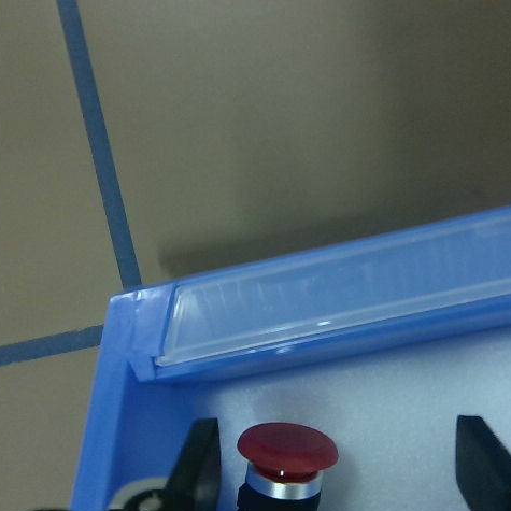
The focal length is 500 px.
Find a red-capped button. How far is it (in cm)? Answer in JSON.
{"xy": [289, 452], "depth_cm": 18.0}
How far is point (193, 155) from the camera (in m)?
0.236
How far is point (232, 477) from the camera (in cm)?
21.7
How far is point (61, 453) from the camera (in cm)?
25.6
